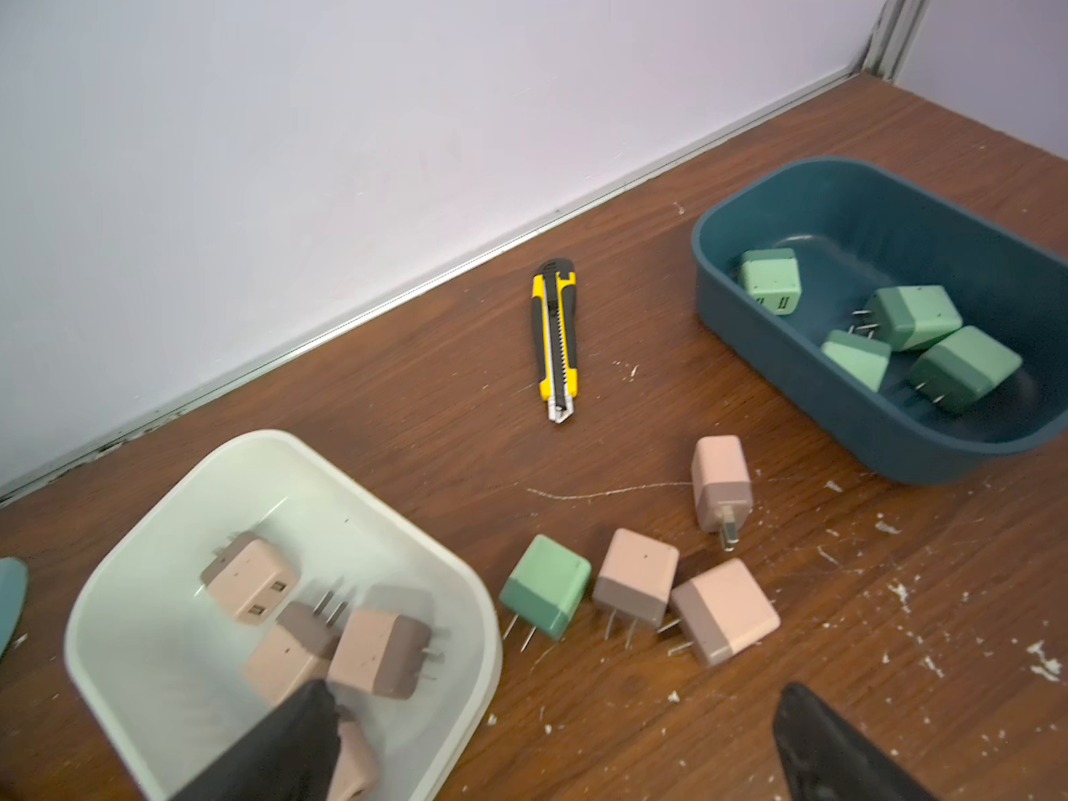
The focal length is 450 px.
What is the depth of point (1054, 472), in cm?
28.5
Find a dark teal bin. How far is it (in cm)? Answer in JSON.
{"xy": [869, 231], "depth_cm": 36.1}
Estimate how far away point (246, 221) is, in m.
0.370
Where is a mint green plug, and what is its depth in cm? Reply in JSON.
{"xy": [544, 588], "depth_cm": 26.6}
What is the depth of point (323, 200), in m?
0.386
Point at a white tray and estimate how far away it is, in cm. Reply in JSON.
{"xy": [157, 652], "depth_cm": 29.3}
